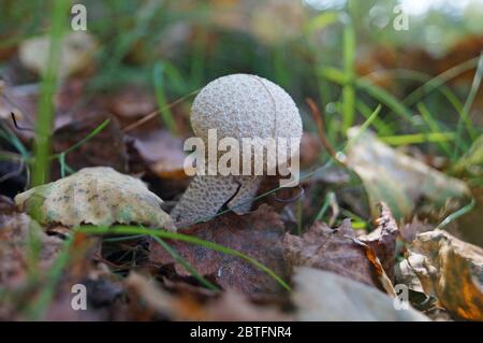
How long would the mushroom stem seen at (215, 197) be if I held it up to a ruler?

About 3.0 centimetres

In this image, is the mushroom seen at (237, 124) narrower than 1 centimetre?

Nope

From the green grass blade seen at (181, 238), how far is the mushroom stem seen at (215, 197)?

About 5.1 centimetres

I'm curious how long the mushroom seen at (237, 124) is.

About 4.7 centimetres

